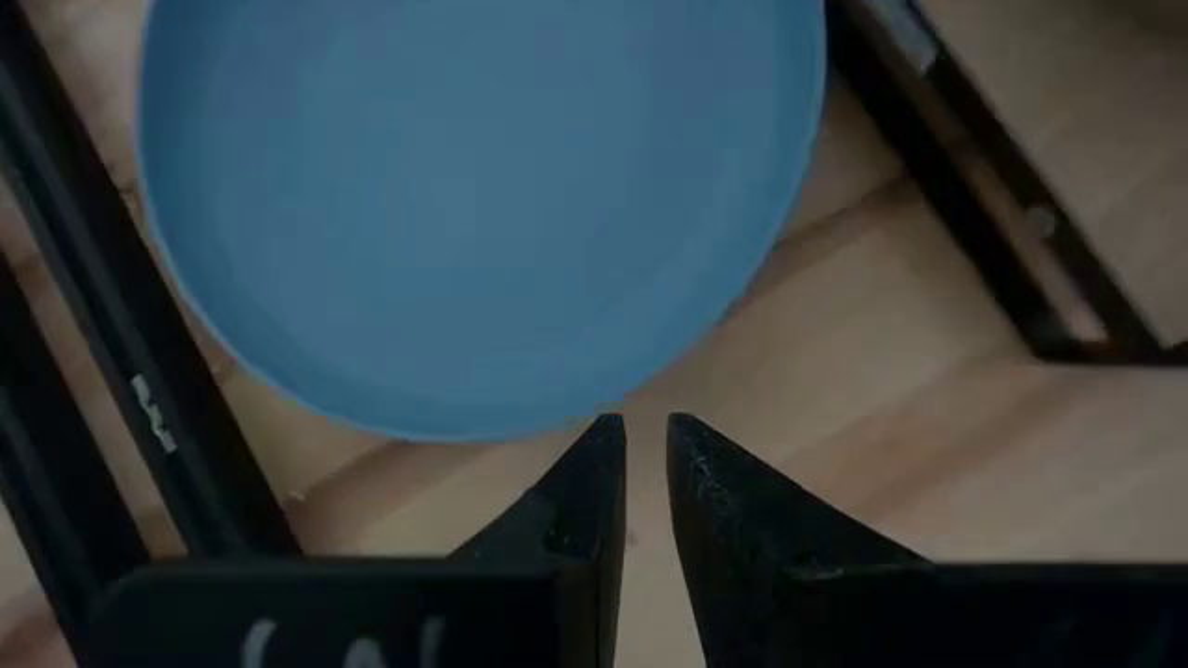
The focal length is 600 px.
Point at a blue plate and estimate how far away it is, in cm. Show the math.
Location: (472, 184)
Edges: (151, 220), (784, 220)
Span in the image = 784 - 151 = 633 px
Actual span: about 16.1 cm
Depth = focal length * actual span / span in the image = 600 * 16.1 / 633 = 15.3 cm
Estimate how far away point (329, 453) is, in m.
0.179
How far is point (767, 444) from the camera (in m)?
0.164
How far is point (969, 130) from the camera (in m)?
0.129
